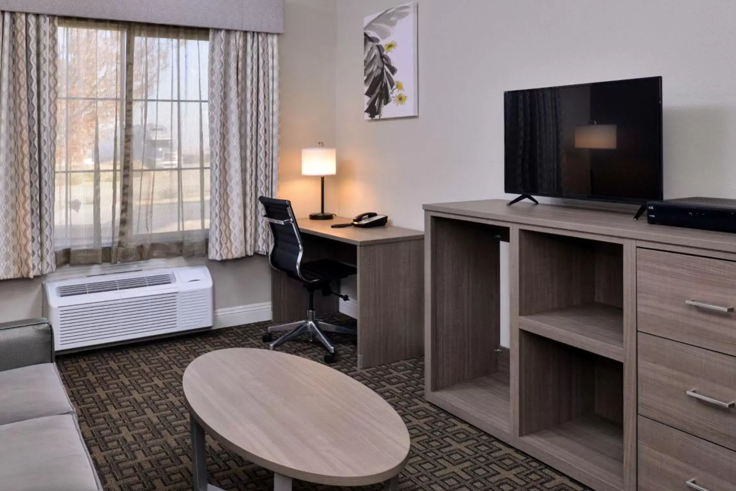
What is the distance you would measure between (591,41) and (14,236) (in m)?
3.33

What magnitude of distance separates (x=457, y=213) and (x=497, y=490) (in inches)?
47.7

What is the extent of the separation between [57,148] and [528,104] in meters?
2.77

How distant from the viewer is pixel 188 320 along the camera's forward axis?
4.32 m

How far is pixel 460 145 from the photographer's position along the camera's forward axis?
12.6ft

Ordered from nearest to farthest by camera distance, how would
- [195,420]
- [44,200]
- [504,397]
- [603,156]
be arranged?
[195,420] → [603,156] → [504,397] → [44,200]

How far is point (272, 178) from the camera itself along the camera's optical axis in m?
4.63

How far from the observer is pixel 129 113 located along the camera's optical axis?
4.12m

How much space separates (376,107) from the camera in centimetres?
450

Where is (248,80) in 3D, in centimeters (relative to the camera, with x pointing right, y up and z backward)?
(-82, 113, -446)

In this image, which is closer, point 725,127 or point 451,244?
point 725,127

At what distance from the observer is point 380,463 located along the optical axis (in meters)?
1.80

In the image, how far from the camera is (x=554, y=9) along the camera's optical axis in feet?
10.6

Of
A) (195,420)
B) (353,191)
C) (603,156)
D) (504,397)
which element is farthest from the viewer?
(353,191)

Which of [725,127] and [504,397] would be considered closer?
[725,127]

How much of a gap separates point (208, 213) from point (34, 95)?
1303 millimetres

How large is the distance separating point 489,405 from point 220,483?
4.34 feet

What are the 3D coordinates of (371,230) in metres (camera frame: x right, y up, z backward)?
(0.02, 0.10, -4.19)

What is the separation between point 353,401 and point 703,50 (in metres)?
1.90

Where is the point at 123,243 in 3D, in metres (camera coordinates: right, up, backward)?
(-1.59, 0.01, -4.21)

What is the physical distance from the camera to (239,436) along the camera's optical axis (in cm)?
195

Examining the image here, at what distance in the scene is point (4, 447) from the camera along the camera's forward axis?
1853mm

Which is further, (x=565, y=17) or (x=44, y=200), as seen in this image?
(x=44, y=200)
